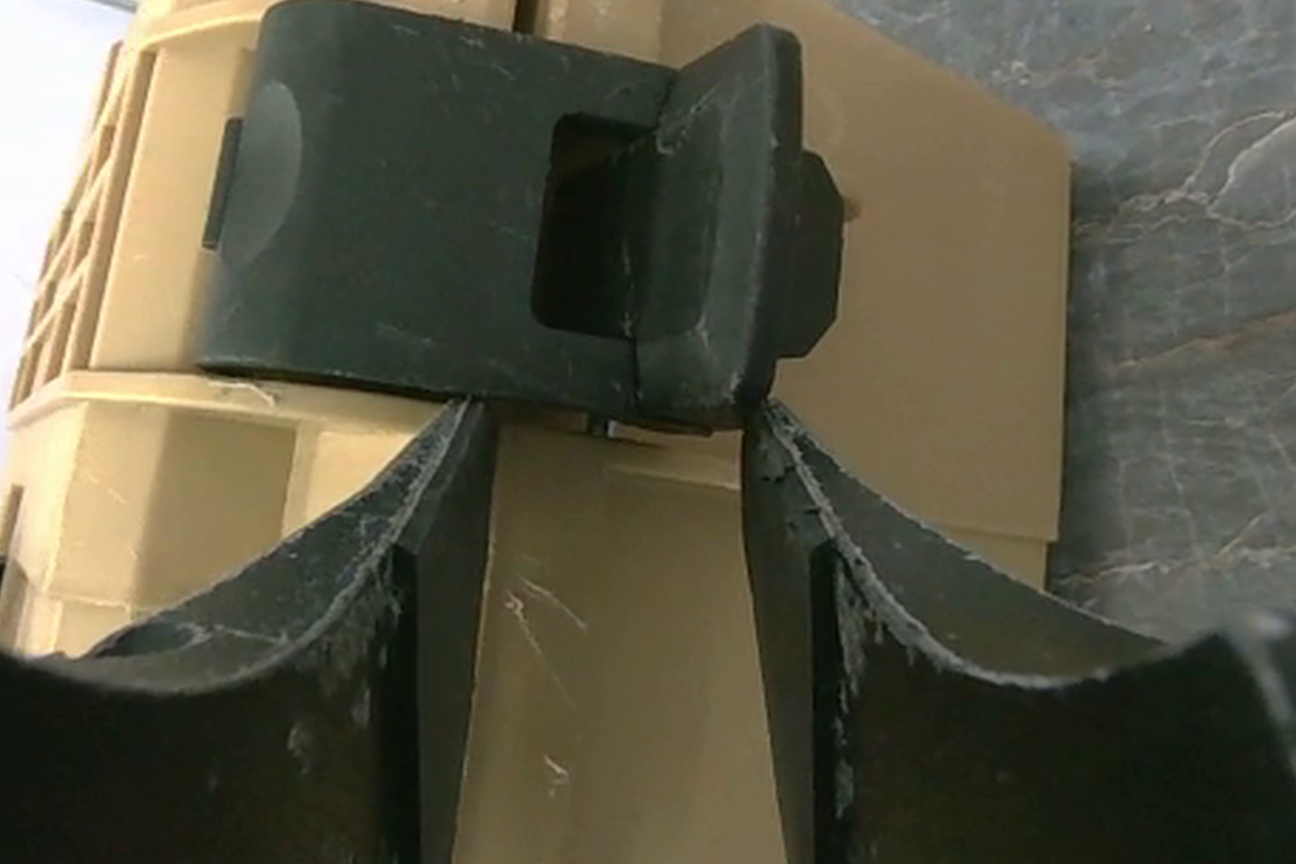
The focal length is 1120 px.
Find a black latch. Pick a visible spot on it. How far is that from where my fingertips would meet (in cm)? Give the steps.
Where the fingertips would meet: at (613, 425), depth ~ 14.9 cm
Black latch: at (473, 211), depth ~ 15.4 cm
Ahead = object depth - fingertip depth = 15.4 - 14.9 = 0.5 cm
Right of the fingertips ~ -1.9 cm
Down from the fingertips ~ -2.9 cm
Distance = sqrt(ahead**2 + right**2 + down**2) = sqrt(0.5**2 + (-1.9)**2 + (-2.9)**2) = 3.5 cm
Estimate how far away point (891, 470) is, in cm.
22.3
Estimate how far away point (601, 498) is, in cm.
16.3
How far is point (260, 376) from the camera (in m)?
0.151
